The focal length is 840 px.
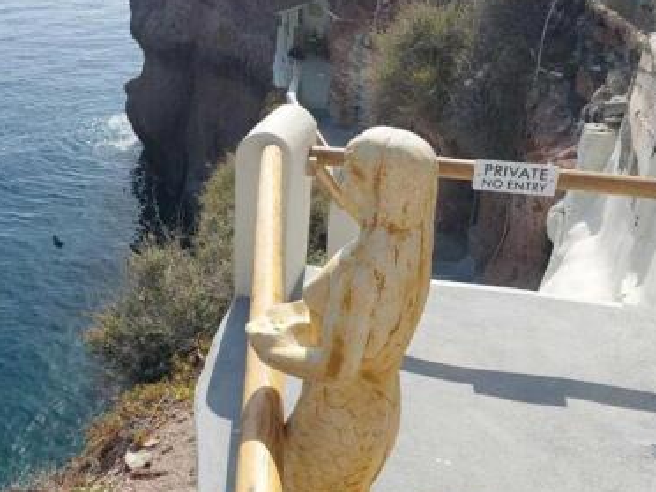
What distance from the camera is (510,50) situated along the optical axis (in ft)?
47.1

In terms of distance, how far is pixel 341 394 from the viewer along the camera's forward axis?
7.00 ft

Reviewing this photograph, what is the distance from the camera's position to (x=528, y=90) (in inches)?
557

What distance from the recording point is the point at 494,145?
581 inches

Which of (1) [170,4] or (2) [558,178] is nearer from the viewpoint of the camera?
(2) [558,178]

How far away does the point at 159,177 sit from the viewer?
3536 cm

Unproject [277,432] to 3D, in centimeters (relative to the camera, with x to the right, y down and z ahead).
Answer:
(-14, 52, 230)

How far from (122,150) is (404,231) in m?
35.8

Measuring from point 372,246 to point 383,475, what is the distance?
2.88 meters

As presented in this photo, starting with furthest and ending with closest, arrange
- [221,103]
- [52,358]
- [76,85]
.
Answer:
[76,85]
[221,103]
[52,358]

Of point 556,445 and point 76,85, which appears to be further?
point 76,85

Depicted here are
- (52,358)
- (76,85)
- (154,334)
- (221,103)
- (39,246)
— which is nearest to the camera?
(154,334)

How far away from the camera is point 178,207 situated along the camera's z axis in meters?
32.8

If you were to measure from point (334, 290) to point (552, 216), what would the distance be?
873 cm

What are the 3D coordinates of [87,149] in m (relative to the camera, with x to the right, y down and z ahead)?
(-10.41, -4.21, 35.58)

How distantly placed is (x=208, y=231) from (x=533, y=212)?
549 centimetres

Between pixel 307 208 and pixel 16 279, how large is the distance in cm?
2112

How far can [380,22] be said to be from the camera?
21586 mm

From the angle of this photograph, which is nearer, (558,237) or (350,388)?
(350,388)

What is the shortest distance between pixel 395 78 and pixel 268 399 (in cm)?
1507

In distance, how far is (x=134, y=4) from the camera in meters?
35.6

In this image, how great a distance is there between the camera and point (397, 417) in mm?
2211

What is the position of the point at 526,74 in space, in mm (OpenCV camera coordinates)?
(3225, -2796, 14223)
